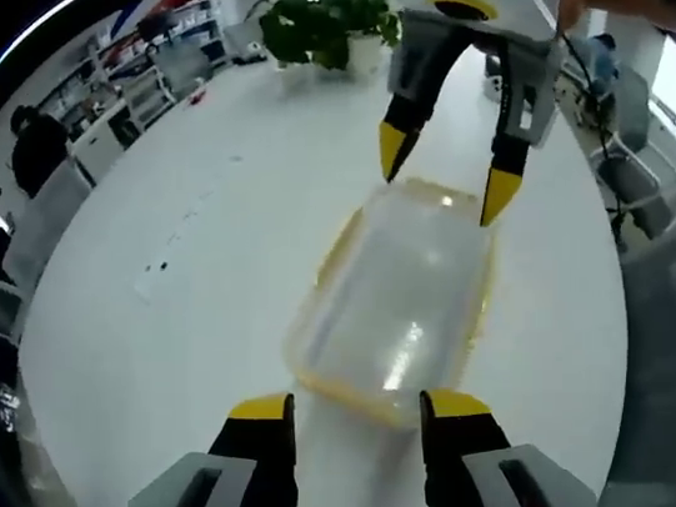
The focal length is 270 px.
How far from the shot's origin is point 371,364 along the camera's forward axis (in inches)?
8.09

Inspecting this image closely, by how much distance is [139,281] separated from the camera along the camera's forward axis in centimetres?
29.3

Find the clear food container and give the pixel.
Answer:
(396, 314)

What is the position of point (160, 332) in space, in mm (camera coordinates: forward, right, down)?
(247, -207, 86)

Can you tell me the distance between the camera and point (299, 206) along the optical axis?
31.3 centimetres

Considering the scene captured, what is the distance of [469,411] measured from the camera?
0.07 m

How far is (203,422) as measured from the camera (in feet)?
0.62

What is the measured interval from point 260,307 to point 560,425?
1.035ft

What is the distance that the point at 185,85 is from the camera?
132.2cm

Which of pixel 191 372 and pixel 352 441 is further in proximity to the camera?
pixel 191 372

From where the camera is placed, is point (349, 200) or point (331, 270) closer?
point (331, 270)

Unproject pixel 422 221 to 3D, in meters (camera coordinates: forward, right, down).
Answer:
(0.277, 0.092, -0.035)

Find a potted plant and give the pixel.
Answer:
[321,21]

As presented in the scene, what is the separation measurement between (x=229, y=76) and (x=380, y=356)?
1.03 meters

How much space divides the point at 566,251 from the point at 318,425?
32.8cm

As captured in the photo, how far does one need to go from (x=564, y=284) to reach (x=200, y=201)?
485 mm

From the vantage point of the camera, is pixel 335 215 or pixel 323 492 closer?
pixel 323 492

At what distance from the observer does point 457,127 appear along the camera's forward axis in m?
0.38

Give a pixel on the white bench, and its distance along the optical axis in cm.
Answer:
(203, 256), 29.5 cm

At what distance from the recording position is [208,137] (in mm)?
474
